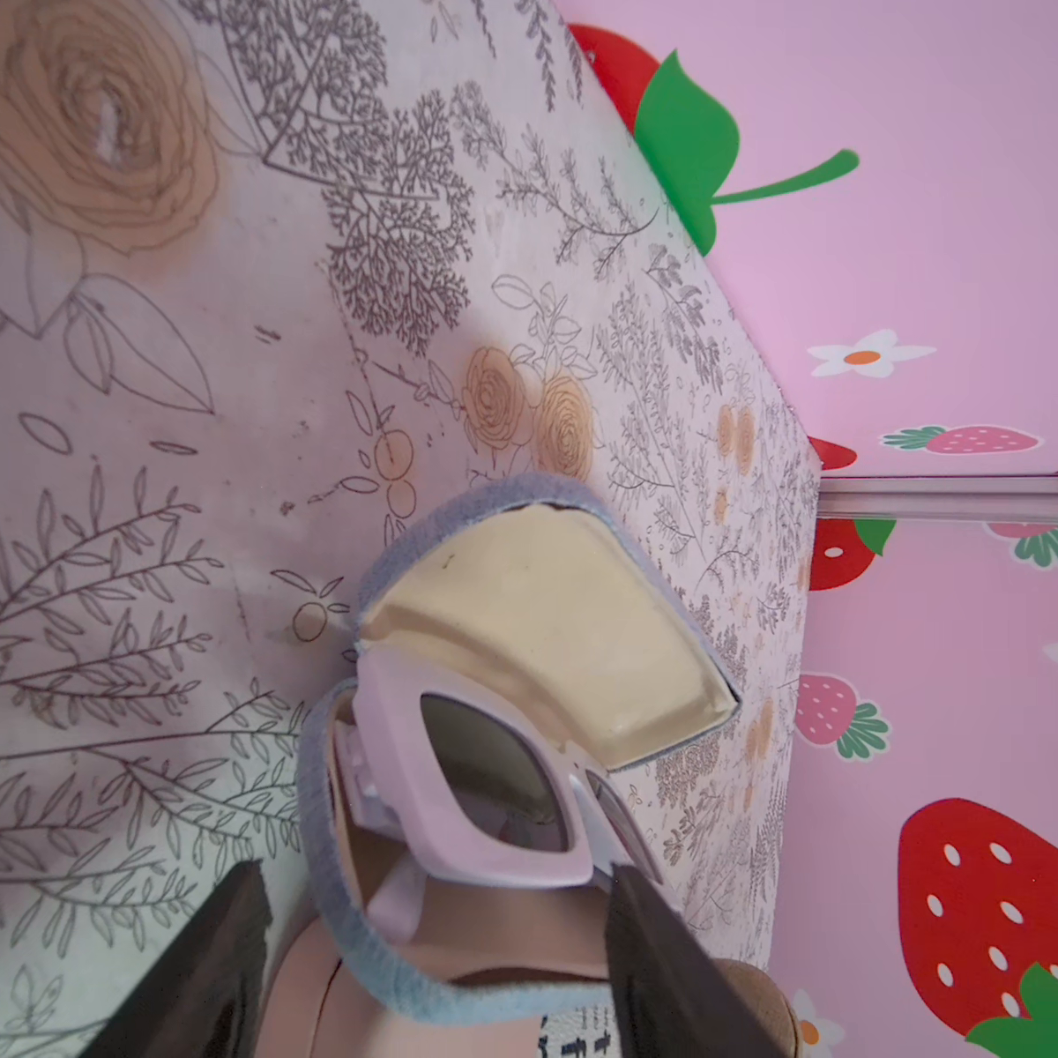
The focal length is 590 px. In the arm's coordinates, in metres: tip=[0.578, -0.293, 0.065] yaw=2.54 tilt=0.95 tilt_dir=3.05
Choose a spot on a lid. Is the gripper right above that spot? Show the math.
Lid: at (529, 604)
Going straight down, the gripper lands at: (289, 796)
Offset right in the image ≈ 0.045 m
Offset up in the image ≈ 0.036 m
Image right, in the arm's axes = (cos(yaw), sin(yaw)) = (cos(2.54), sin(2.54)) = (-0.824, 0.566)
Image up, in the arm's axes = (-sin(yaw), cos(yaw)) = (-0.566, -0.824)
Move = offset right × image right + offset up × image up = 0.045 × (-0.824, 0.566) + 0.036 × (-0.566, -0.824) = (-0.057, -0.004) m
Goal = tip + move = (0.578, -0.293) + (-0.057, -0.004) = (0.521, -0.297) m
Length of the move = √((-0.057)² + (-0.004)²) = 0.057 m
Lined up (within 0.02 m)? 0.057 ≥ 0.02, so no
